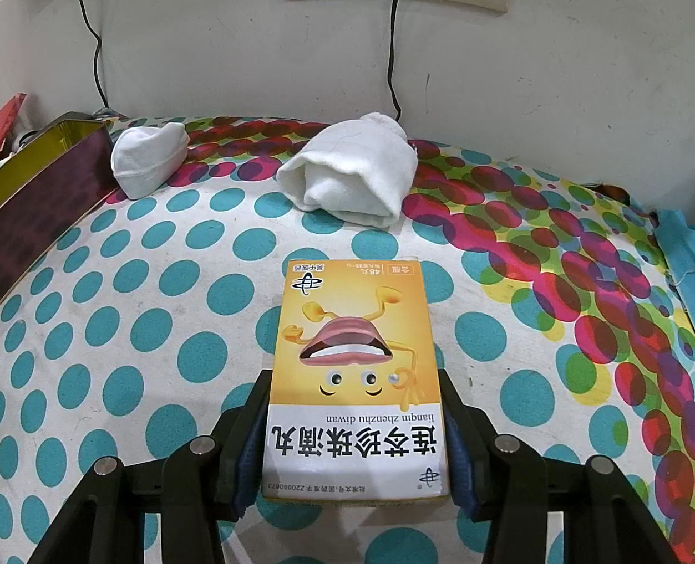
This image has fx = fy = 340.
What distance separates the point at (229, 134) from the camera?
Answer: Roughly 268 millimeters from the viewpoint.
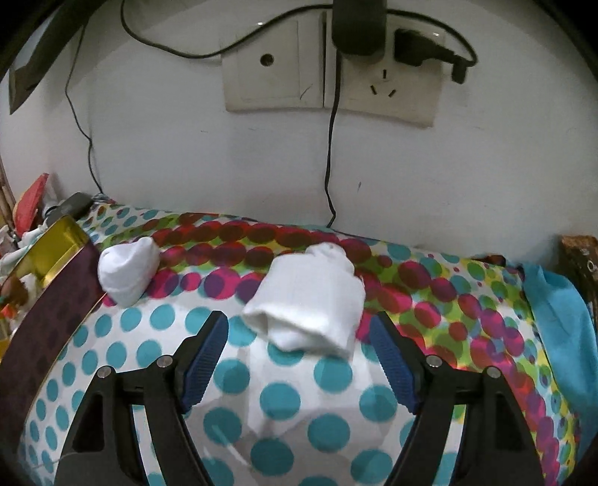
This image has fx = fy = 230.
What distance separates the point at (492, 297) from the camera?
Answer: Roughly 156 millimeters from the viewpoint.
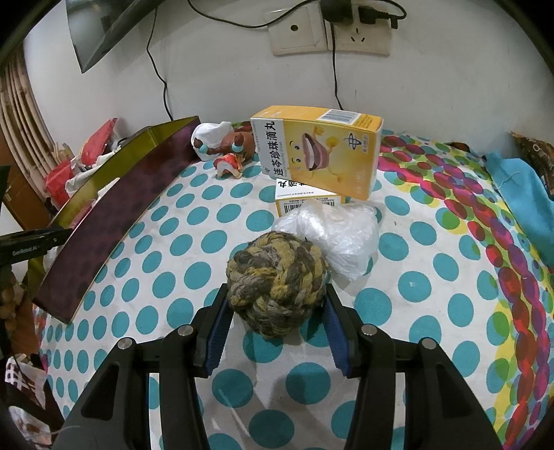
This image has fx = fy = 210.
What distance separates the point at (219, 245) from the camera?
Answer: Roughly 168 millimeters from the viewpoint.
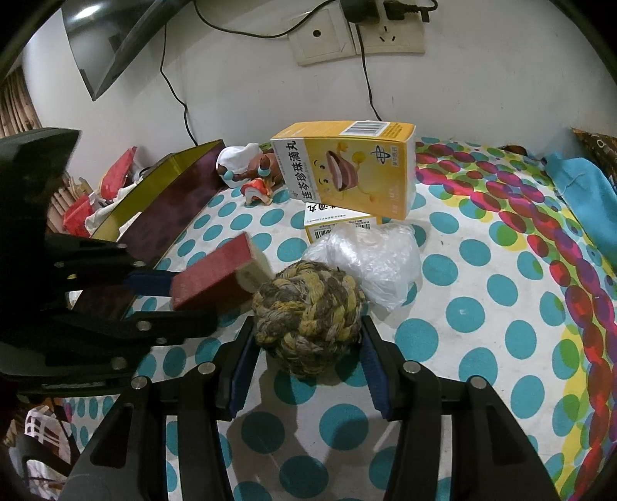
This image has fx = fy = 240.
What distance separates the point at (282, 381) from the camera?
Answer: Roughly 118 millimeters from the viewpoint.
